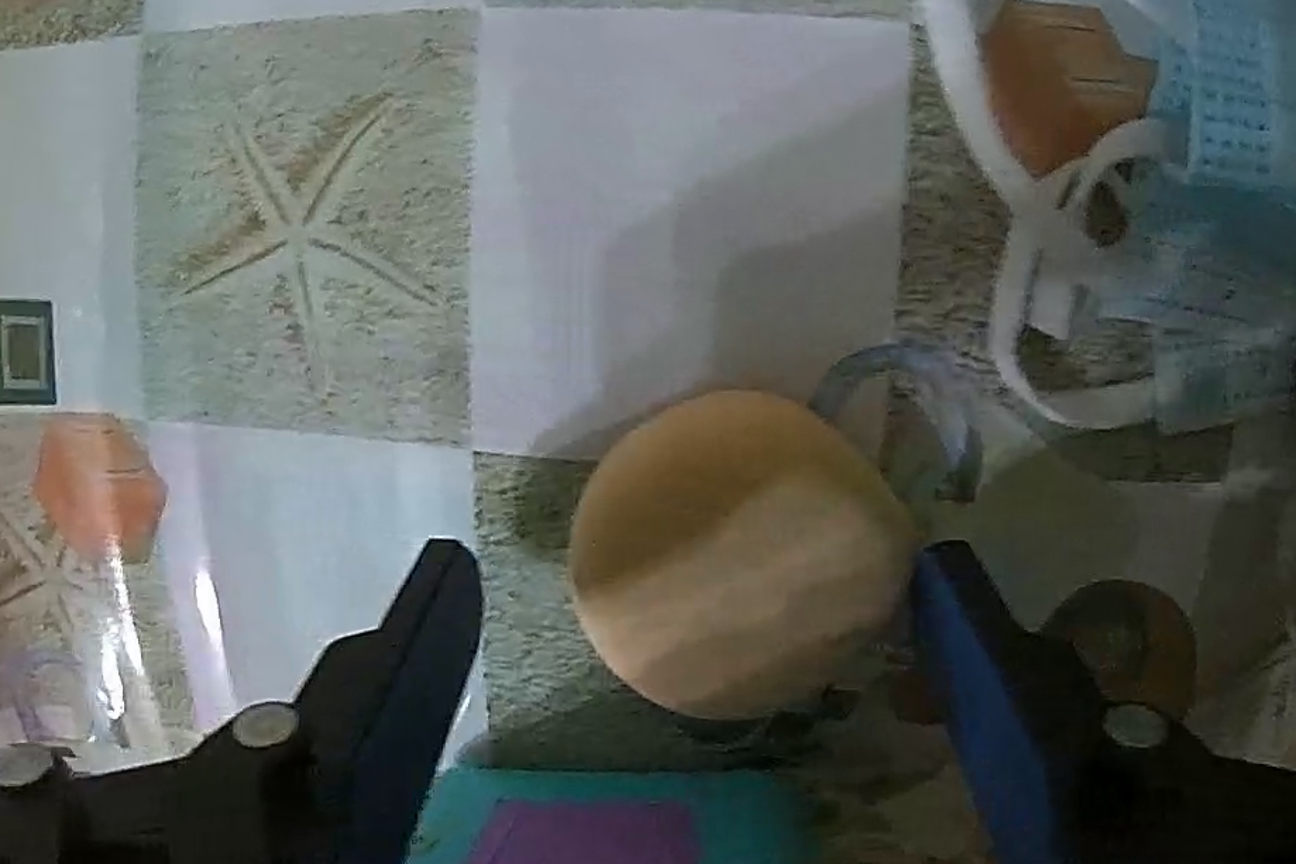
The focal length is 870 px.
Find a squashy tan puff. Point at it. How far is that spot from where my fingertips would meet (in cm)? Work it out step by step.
Where the fingertips would meet: at (687, 560), depth ~ 13.1 cm
Squashy tan puff: at (738, 553), depth ~ 9.8 cm
Forward = object depth - fingertip depth = 9.8 - 13.1 = -3.3 cm
Right of the fingertips ~ 0.6 cm
Down from the fingertips ~ -1.0 cm
Distance = sqrt(forward**2 + right**2 + down**2) = sqrt((-3.3)**2 + 0.6**2 + (-1.0)**2) = 3.5 cm
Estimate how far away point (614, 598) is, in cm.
9.9
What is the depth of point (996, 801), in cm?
7.6
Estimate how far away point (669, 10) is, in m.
0.097
